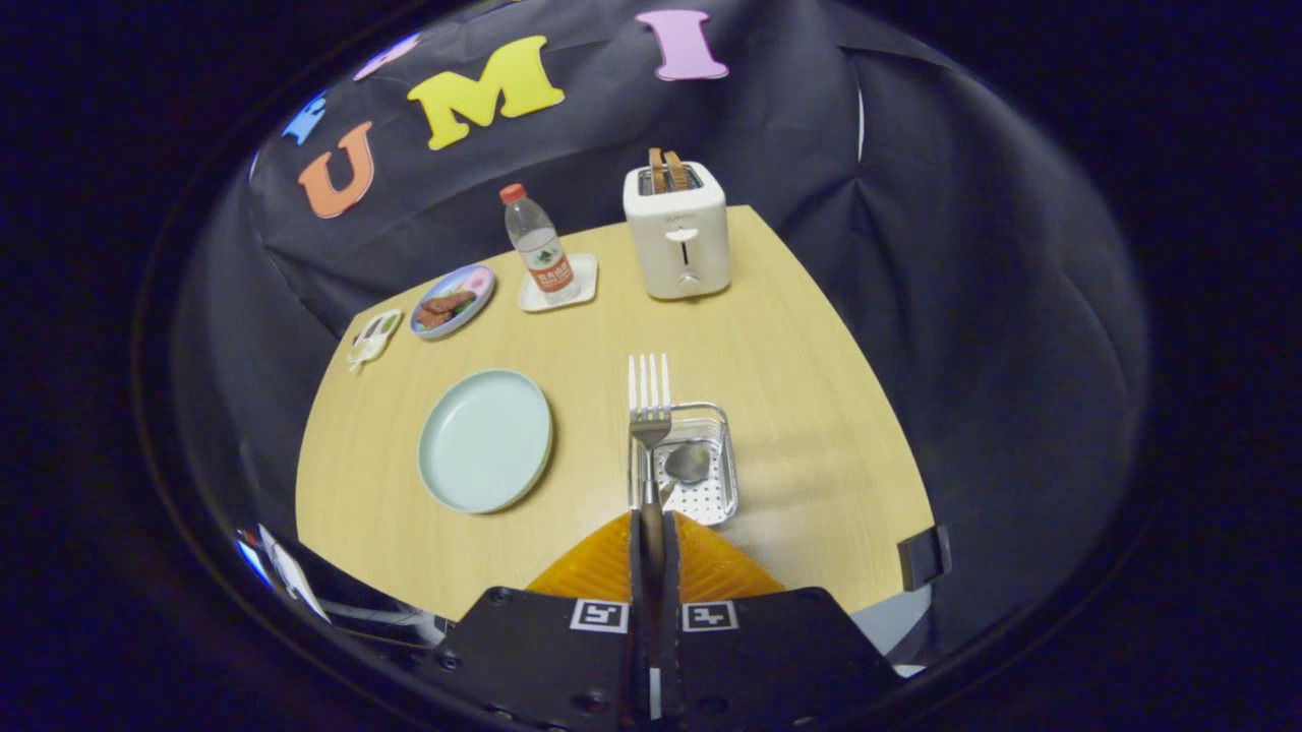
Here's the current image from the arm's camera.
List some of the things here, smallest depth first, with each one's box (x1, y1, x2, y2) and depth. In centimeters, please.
1. metal spoon: [665, 442, 710, 484], 29.8 cm
2. white toaster: [624, 162, 730, 299], 34.9 cm
3. light green plate: [417, 370, 552, 513], 36.3 cm
4. plastic bottle: [499, 183, 580, 305], 38.0 cm
5. white square plate: [518, 253, 598, 312], 56.4 cm
6. blue plate: [409, 264, 495, 340], 59.5 cm

